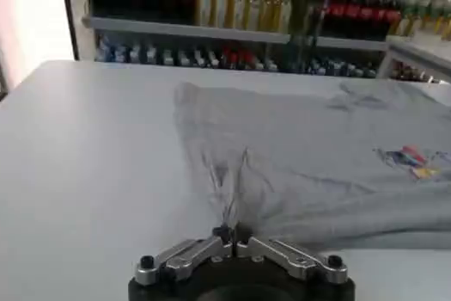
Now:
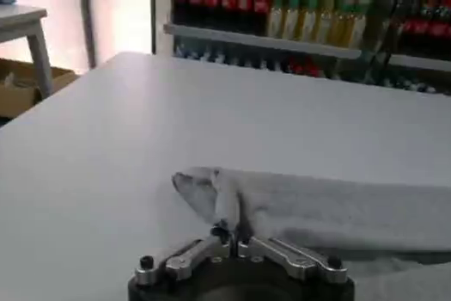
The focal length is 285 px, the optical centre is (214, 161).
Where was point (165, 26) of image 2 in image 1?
[84, 20]
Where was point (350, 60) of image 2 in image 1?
[281, 44]
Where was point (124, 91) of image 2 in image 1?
[64, 115]
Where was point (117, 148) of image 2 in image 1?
[80, 200]
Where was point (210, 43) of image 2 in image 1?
[137, 35]
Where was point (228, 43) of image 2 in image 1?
[157, 35]
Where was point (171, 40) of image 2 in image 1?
[92, 35]
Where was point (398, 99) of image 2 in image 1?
[345, 88]
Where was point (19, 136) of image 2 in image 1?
out of view
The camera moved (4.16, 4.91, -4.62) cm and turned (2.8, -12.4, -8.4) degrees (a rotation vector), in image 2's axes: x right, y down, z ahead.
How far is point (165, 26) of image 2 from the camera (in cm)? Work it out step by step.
In image 1: (84, 20)
Lens distortion: small
With the camera's turn undone = (84, 20) rotated by (-2.8, 12.4, 8.4) degrees = (173, 33)
Disparity in x = 173 − 165 = 8 px, too small to triangulate
Depth by eye ≈ 125.8 cm
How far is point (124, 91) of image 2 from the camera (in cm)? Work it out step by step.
In image 1: (64, 115)
Lens distortion: small
With the camera's turn undone = (64, 115) rotated by (-2.8, 12.4, 8.4) degrees = (143, 117)
Disparity in y = 117 − 91 = 26 px
Pixels from centre = 117 − 161 = -44 px
Depth = (focal length × move down − pixels from centre × move ahead) ÷ disparity = (285 × 4.91 − (-44) × (-4.62)) ÷ 26 = (1399.35 − 203.28) ÷ 26 = 1196.07 ÷ 26 = 46.0 cm
